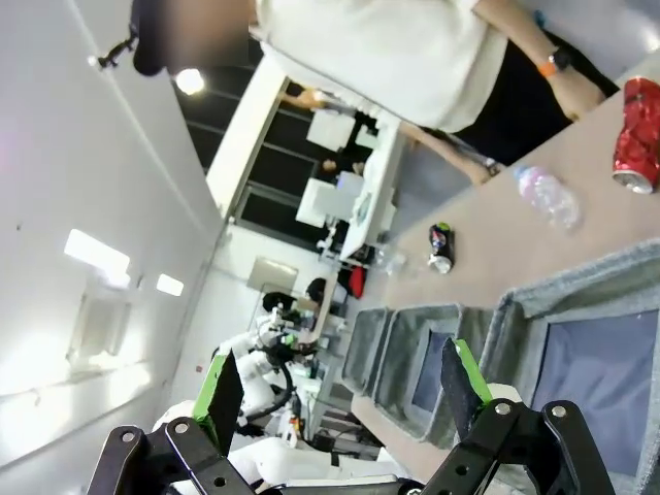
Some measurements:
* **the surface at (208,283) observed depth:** 5.97 m
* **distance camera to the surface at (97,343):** 2.80 m
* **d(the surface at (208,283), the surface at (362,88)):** 5.68 m
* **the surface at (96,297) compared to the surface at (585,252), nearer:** the surface at (585,252)
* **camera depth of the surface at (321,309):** 2.39 m
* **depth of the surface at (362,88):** 0.72 m
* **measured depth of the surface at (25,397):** 1.78 m
